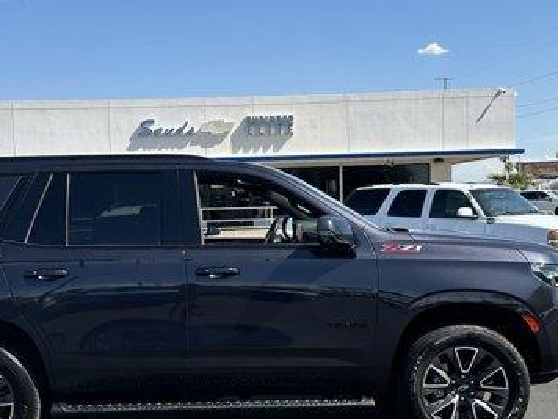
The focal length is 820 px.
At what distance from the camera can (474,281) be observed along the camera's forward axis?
5.40 metres

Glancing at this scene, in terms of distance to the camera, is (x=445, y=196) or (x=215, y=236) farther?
(x=445, y=196)

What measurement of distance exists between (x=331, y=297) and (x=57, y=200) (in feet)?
6.23

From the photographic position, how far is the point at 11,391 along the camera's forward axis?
16.6ft

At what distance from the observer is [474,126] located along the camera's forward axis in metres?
34.8

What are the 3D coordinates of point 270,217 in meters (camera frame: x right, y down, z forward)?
(-0.06, 0.05, 5.63)

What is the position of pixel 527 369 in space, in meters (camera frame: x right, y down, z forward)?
(1.65, 1.07, 5.56)

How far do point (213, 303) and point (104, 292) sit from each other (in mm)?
697

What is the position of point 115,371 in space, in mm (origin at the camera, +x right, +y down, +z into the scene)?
(-1044, 1031, 5119)

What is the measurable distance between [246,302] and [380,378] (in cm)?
103

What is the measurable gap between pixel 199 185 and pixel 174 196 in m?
0.20

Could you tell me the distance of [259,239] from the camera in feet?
17.8

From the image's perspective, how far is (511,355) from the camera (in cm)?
541

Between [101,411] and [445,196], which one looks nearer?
[101,411]

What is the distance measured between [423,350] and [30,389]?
254 centimetres

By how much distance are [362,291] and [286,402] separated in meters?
0.87

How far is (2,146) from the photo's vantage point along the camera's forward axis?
3192cm

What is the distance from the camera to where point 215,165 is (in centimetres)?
555

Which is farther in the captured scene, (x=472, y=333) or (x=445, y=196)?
(x=445, y=196)

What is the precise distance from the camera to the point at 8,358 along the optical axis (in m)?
5.03

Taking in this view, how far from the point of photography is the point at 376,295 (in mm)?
5301
